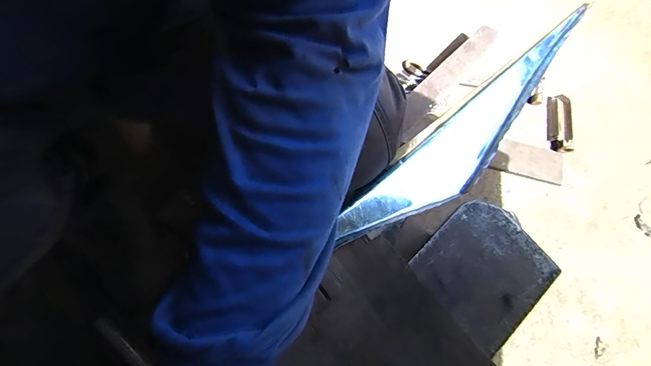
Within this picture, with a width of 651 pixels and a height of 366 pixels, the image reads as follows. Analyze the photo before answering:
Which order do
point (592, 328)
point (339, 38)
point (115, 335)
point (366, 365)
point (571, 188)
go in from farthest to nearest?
point (571, 188) > point (592, 328) > point (115, 335) > point (366, 365) > point (339, 38)

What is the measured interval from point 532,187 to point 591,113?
22.9 centimetres

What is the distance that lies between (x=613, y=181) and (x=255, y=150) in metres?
0.769

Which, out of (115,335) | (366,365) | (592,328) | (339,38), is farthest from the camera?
(592,328)

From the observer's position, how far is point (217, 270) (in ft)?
0.716

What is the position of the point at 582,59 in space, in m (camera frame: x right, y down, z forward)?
(0.554, -0.268, 0.815)

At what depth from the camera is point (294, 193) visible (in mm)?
213

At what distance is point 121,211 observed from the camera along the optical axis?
55.3cm

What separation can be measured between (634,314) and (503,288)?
0.427m

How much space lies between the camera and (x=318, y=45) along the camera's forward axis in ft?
0.635

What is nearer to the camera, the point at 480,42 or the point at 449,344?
the point at 449,344

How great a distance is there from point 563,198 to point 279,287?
2.161 ft

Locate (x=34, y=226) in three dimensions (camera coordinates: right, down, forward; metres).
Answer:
(-0.306, 0.046, 0.379)

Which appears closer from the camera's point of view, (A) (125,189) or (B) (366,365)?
(B) (366,365)

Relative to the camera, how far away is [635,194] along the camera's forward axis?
71.0 cm

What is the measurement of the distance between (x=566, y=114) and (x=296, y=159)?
72.8 centimetres

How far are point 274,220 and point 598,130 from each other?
79.9 cm

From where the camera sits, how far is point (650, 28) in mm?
816

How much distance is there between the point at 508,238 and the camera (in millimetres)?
402

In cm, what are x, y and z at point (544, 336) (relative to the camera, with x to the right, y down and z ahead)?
(36.1, 25.4, 63.0)

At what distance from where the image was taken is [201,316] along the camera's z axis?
21.8 cm

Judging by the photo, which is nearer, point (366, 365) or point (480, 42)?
point (366, 365)

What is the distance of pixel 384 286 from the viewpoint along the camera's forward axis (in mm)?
337
